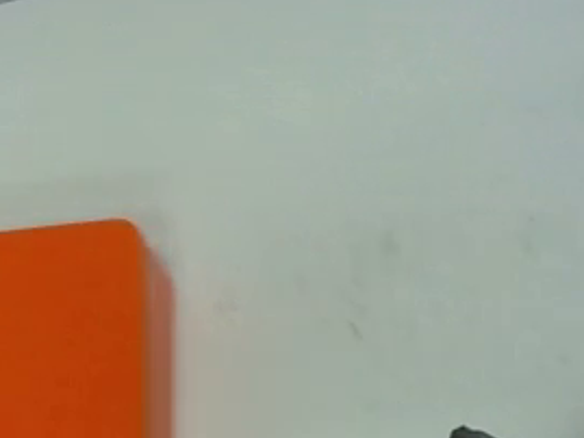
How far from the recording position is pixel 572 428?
466 millimetres

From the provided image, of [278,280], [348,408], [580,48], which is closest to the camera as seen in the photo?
[348,408]

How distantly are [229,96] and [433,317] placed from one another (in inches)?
7.39

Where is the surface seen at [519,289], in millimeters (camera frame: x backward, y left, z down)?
(-503, -117, 38)

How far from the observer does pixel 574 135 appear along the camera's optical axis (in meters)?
0.539

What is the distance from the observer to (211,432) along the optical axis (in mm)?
488

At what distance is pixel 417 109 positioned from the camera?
0.560m

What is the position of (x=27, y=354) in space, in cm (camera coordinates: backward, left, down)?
(-44.9, 13.1, 6.6)

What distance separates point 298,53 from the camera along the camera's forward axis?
590mm

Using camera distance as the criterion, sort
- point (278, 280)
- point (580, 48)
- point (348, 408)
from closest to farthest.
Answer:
point (348, 408) < point (278, 280) < point (580, 48)

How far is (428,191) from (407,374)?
0.106 metres

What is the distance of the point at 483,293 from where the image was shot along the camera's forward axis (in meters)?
0.504

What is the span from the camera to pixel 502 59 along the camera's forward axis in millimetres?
567

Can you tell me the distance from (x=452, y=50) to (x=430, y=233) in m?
0.118

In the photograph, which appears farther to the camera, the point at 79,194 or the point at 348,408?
the point at 79,194

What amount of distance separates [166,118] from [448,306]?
0.208 m

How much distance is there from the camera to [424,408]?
48.0 centimetres

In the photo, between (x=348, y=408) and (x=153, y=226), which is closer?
(x=348, y=408)

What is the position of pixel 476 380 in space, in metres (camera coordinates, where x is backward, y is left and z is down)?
(-0.483, -0.093, 0.083)

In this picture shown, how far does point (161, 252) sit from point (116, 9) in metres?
0.182

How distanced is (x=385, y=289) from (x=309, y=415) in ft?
0.264

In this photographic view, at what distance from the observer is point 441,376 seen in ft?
1.596

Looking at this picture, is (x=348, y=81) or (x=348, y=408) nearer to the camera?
(x=348, y=408)
